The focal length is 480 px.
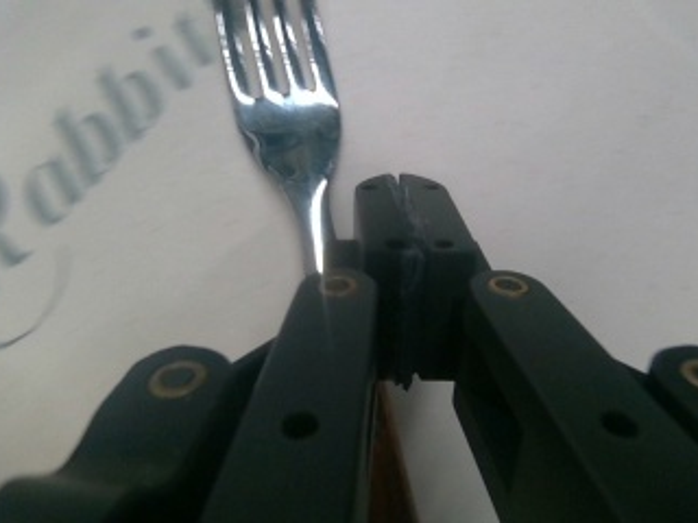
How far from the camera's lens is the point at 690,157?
121mm

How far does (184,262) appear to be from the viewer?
0.347 feet

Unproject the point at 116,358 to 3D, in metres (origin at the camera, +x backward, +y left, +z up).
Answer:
(-0.102, 0.049, -0.021)

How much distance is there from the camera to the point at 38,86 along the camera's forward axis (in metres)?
0.108

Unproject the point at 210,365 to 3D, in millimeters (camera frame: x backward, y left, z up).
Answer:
(-65, 19, -14)

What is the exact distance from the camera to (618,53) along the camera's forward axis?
0.122 meters

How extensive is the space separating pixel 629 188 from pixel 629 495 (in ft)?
0.311

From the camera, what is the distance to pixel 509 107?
11.7 cm

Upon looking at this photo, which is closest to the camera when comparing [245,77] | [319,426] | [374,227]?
[319,426]

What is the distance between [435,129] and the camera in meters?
0.114

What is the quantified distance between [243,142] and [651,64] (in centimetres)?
10.9

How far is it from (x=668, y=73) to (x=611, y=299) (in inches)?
2.53

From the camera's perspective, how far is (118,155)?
108 millimetres

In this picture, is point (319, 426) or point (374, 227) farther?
point (374, 227)

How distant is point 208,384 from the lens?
0.061 metres

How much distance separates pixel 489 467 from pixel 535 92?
0.298ft

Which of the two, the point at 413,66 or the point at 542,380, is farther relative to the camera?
the point at 413,66

